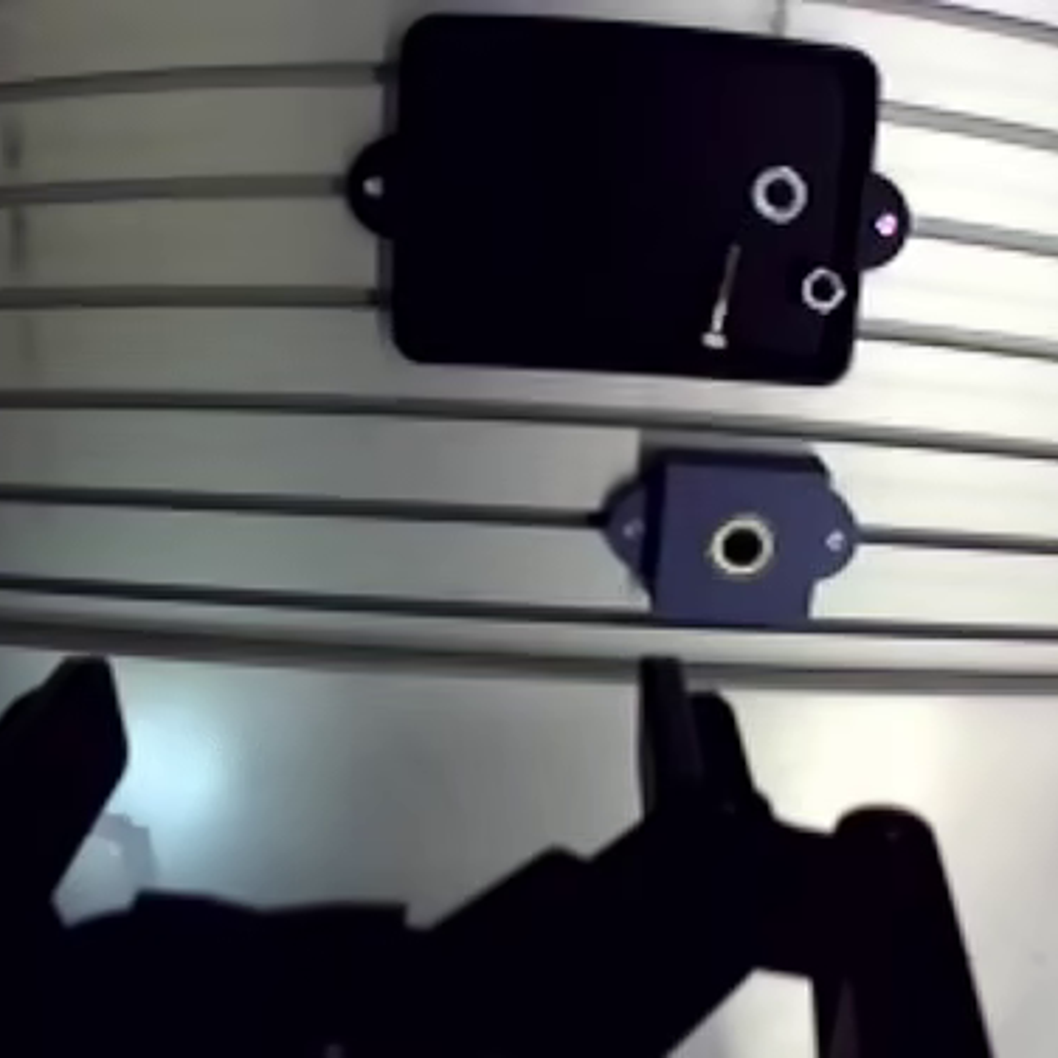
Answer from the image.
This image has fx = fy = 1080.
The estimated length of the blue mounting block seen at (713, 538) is 12 centimeters.
